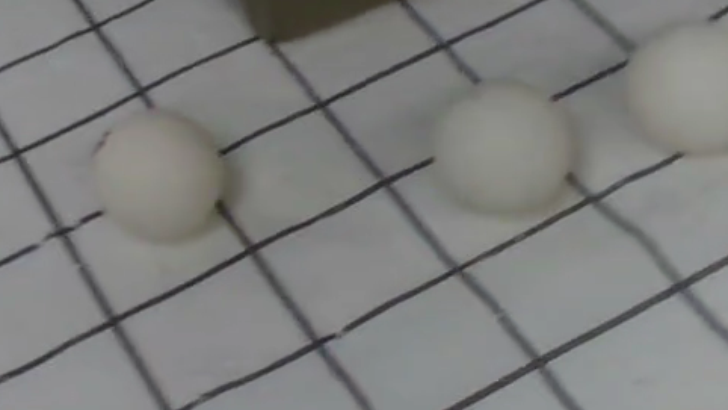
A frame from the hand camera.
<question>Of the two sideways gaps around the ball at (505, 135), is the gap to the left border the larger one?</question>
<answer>Yes.</answer>
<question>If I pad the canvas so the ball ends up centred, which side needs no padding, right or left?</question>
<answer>Left.</answer>
